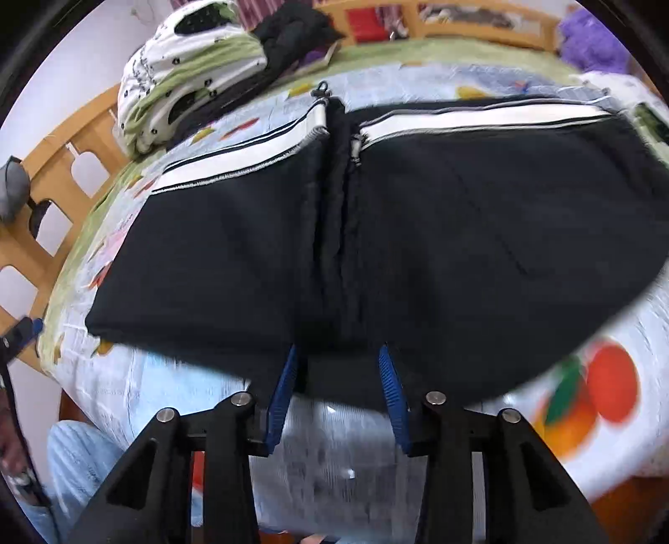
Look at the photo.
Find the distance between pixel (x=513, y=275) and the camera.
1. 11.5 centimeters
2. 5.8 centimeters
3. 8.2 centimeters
1.
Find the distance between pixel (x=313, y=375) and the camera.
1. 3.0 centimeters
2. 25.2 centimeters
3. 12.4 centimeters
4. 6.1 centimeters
3.
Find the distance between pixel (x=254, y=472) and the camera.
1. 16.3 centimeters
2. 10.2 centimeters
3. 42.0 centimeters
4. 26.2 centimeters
2.
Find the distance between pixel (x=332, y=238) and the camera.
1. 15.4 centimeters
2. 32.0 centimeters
1.
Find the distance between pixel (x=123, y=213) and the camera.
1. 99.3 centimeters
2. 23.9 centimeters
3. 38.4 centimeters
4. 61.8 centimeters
3.
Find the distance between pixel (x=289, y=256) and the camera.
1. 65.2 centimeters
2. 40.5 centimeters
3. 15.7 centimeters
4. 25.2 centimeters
3.
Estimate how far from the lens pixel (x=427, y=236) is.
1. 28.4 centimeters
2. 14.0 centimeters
2.
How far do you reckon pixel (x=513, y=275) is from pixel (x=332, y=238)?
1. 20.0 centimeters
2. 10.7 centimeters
2.
